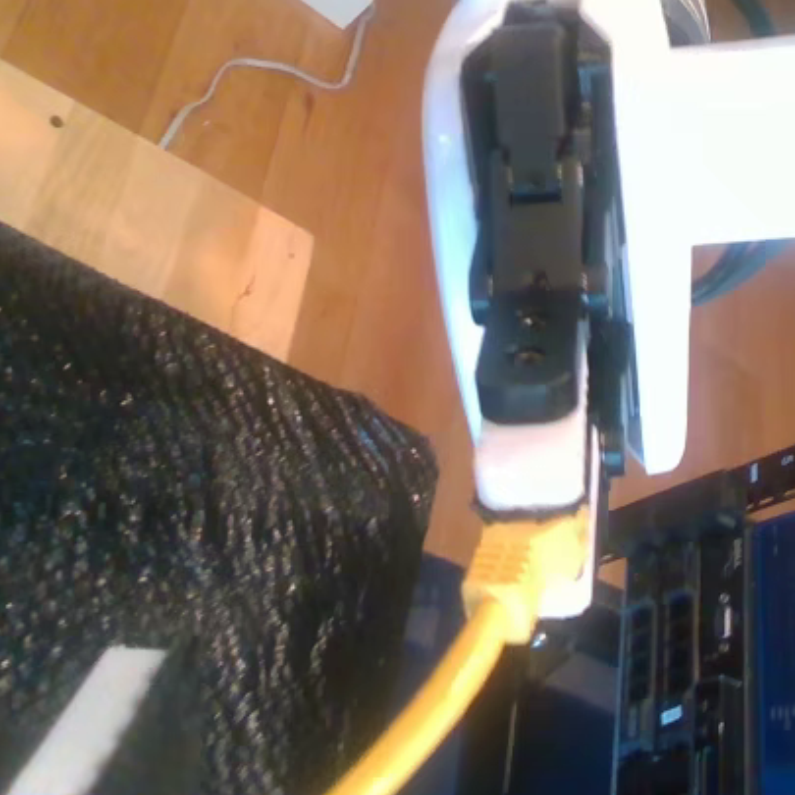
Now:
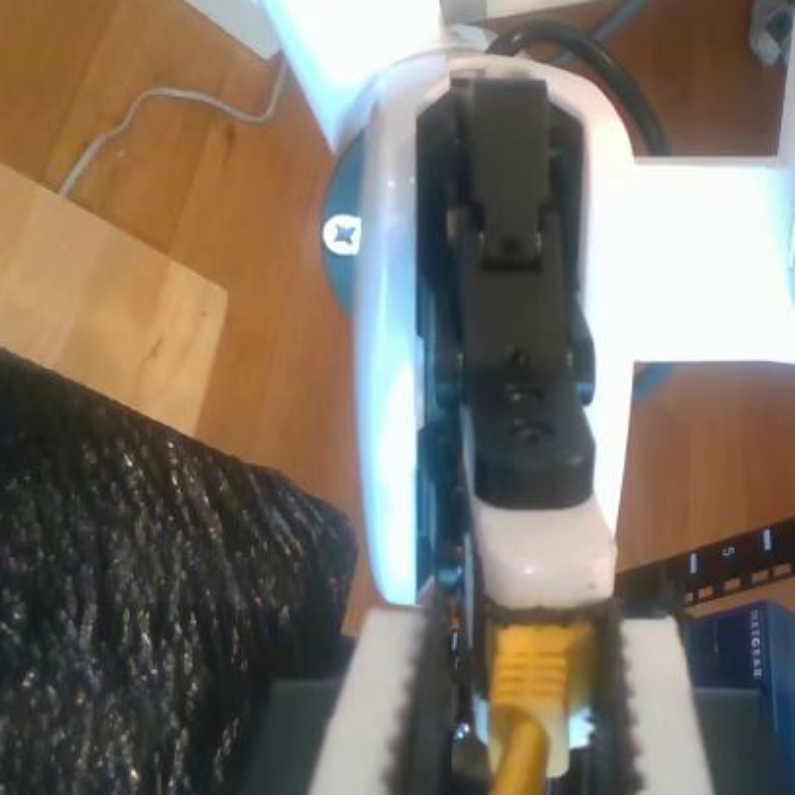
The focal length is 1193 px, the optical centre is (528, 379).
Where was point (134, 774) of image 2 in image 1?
[240, 663]
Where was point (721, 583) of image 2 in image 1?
[782, 493]
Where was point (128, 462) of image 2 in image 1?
[229, 383]
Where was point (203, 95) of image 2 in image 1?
[282, 62]
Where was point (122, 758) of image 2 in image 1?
[229, 648]
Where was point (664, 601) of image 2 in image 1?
[725, 507]
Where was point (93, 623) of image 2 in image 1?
[201, 526]
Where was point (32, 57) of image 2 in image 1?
[120, 30]
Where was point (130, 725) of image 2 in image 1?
[236, 619]
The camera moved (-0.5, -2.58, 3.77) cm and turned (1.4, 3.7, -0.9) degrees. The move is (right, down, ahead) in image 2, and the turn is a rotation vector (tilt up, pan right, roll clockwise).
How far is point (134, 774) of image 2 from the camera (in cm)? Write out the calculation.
Match in image 1: (240, 663)
Lens distortion: small
With the camera's turn undone = (240, 663) rotated by (-1.4, -3.7, 0.9) degrees = (150, 694)
Parallax in y = 694 - 774 = -80 px
Pixels from centre = 694 - 379 = 315 px
Depth = (focal length * move down - pixels from centre * move ahead) / parallax = (1193 * (-2.58) - 315 * 3.77) / (-80) = (-3077.94 - 1187.55) / (-80) = -4265.49 / (-80) = 53.3 cm
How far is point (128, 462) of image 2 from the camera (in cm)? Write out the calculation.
Match in image 1: (229, 383)
Lens distortion: small
With the camera's turn undone = (229, 383) rotated by (-1.4, -3.7, 0.9) degrees = (145, 407)
Parallax in y = 407 - 462 = -55 px
Pixels from centre = 407 - 379 = 28 px
Depth = (focal length * move down - pixels from centre * move ahead) / parallax = (1193 * (-2.58) - 28 * 3.77) / (-55) = (-3077.94 - 105.56) / (-55) = -3183.5 / (-55) = 57.9 cm
